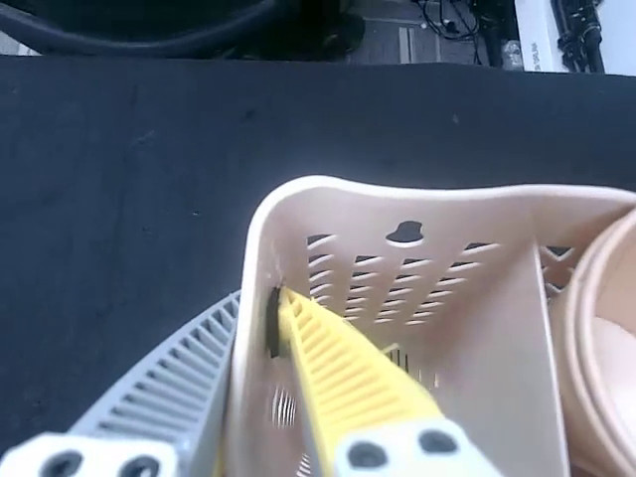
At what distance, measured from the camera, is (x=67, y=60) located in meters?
0.271

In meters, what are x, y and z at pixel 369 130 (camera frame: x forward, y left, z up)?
(0.262, -0.037, 0.058)

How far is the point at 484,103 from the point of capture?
262 millimetres

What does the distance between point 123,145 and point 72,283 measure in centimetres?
8.1

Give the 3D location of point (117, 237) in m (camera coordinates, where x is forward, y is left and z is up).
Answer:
(0.248, 0.103, -0.003)

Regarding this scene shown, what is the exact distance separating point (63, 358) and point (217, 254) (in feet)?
0.307

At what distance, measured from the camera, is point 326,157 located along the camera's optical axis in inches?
10.23

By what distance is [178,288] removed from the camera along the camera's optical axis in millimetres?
243

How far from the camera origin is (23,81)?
0.887ft

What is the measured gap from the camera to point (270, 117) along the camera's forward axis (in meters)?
0.264

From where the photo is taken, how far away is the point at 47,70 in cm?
27.0

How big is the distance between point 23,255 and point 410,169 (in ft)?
0.721

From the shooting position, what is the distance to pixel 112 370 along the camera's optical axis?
234mm

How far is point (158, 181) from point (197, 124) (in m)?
0.040
